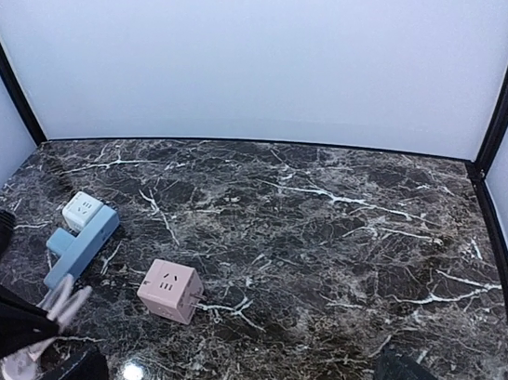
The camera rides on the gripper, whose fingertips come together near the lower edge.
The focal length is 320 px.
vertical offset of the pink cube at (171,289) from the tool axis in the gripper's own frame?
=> Down 16.5 cm
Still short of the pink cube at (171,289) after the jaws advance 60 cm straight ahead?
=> No
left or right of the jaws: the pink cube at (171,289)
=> left
